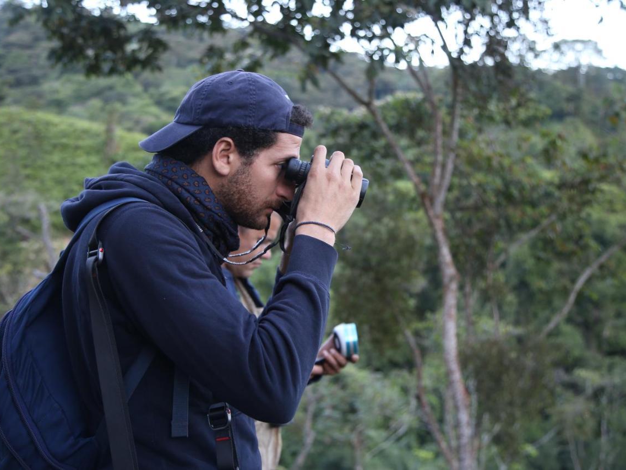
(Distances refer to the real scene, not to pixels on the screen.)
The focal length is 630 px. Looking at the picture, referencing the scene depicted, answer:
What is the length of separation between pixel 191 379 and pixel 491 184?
6.22 meters

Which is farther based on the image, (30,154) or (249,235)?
(30,154)

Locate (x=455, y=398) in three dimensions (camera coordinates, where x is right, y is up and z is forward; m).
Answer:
(1.33, -1.52, 5.87)

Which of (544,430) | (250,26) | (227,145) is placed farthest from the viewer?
(544,430)

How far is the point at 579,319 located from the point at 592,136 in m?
8.09

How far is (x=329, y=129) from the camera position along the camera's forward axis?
7.17m

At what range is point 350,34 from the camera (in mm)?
4181

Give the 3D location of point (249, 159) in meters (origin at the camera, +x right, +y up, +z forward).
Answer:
(-0.11, 0.14, 1.14)

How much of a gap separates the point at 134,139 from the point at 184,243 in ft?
89.9

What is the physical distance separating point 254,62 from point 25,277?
9.45 m

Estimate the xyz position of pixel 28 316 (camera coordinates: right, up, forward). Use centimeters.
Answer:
(-48, -14, 107)

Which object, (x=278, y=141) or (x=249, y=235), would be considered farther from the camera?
(x=249, y=235)

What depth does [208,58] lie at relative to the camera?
20.1 ft

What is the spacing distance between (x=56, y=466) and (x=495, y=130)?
9642mm

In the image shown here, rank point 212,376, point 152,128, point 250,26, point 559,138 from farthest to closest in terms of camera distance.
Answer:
point 152,128 > point 559,138 > point 250,26 > point 212,376

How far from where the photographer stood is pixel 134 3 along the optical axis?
4.76m

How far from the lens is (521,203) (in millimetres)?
6909

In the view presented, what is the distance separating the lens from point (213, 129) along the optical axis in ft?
3.68

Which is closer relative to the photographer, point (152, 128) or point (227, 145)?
point (227, 145)

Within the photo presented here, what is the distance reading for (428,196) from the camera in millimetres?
6072

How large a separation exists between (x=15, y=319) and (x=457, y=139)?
648 centimetres

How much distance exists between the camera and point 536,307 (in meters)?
19.4

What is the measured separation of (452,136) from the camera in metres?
6.24
